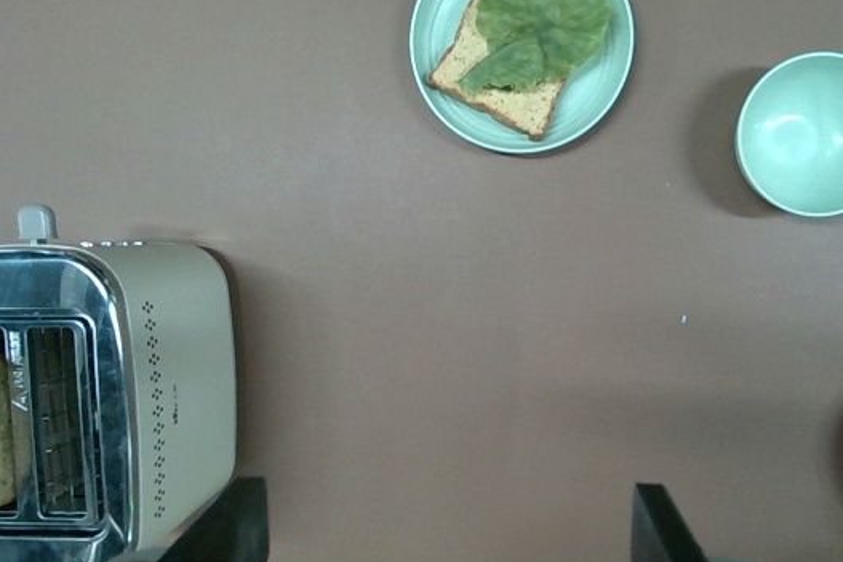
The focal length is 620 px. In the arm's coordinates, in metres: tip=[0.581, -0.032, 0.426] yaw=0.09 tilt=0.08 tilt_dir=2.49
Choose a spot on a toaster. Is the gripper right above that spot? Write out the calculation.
Toaster: pixel (112, 330)
Spot straight below the gripper: (507, 332)
Offset right in the image ~ -0.270 m
Offset up in the image ~ 0.025 m
Image right, in the arm's axes = (cos(yaw), sin(yaw)) = (cos(0.09), sin(0.09)) = (0.996, 0.090)
Image up, in the arm's axes = (-sin(yaw), cos(yaw)) = (-0.090, 0.996)
Move = offset right * image right + offset up * image up = -0.270 * (0.996, 0.090) + 0.025 * (-0.090, 0.996) = (-0.271, 0.001) m
Target = tip + move = (0.581, -0.032) + (-0.271, 0.001) = (0.310, -0.031) m
Length of the move = sqrt((-0.271)**2 + 0.001**2) = 0.271 m
Lined up (within 0.02 m)? 0.271 >= 0.02, so no
